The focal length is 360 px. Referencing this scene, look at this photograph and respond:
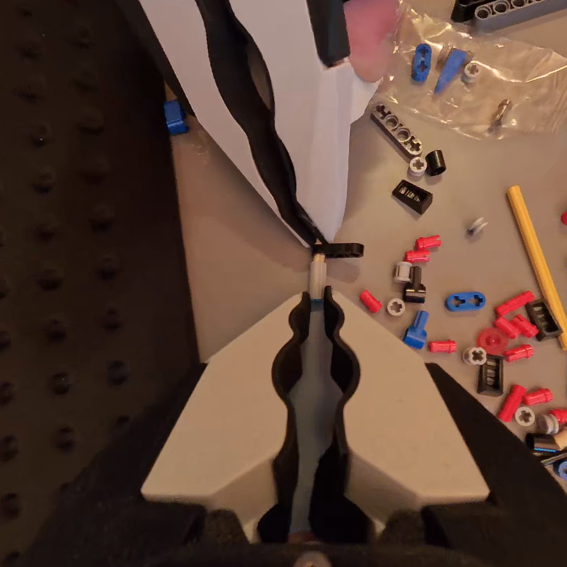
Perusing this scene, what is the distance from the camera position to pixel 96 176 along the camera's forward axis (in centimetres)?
16.8

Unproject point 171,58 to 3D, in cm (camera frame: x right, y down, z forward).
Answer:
(-3.7, -7.5, 13.9)

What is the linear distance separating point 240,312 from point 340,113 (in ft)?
0.29

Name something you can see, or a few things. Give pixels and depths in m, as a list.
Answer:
- grey peg (317,271): 0.152 m

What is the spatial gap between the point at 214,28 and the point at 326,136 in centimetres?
4.7

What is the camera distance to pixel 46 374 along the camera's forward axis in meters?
0.15

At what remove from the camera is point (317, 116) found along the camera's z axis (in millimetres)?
116

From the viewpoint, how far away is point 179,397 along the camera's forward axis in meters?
0.08

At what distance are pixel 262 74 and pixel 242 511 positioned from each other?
0.15m

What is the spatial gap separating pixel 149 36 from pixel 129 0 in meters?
0.01

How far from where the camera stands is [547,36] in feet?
0.55

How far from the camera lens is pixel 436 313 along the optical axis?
14.5 centimetres

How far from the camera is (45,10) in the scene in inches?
7.56

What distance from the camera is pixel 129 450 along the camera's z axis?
0.07 meters

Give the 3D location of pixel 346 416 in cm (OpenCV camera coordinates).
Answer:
(1.4, 3.0, 7.5)
